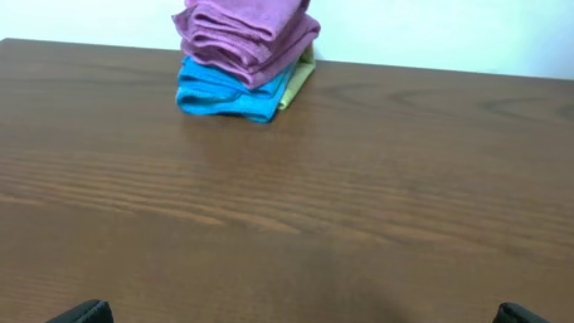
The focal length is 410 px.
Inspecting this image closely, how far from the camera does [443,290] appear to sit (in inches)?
11.14

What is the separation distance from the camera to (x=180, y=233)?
1.072ft

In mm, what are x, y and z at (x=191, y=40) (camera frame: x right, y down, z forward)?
(-96, -123, 424)

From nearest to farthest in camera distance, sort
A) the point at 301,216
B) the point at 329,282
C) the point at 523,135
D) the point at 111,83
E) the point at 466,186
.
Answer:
the point at 329,282, the point at 301,216, the point at 466,186, the point at 523,135, the point at 111,83

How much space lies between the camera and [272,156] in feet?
1.354

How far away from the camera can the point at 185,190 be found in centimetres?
37.0

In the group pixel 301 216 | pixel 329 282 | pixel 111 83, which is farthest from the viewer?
pixel 111 83

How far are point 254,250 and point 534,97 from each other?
0.433 m

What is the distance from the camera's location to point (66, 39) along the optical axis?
2.189ft

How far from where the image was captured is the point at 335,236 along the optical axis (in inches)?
12.77

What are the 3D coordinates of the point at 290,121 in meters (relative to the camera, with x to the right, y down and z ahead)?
(0.004, -0.045, 0.468)

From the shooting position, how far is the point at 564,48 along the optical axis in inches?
22.40

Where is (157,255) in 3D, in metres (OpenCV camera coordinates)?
(-0.097, 0.071, 0.309)

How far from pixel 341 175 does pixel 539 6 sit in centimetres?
39.8

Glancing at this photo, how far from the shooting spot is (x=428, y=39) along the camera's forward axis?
0.595m

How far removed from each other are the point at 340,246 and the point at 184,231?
0.410ft

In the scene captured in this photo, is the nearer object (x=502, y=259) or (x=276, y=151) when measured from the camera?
(x=502, y=259)

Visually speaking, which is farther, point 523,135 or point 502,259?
point 523,135

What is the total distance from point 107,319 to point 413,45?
596mm

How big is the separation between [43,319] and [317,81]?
1.347ft

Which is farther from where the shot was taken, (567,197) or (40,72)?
(40,72)

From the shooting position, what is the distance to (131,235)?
0.325 meters

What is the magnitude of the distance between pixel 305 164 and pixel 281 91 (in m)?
0.113
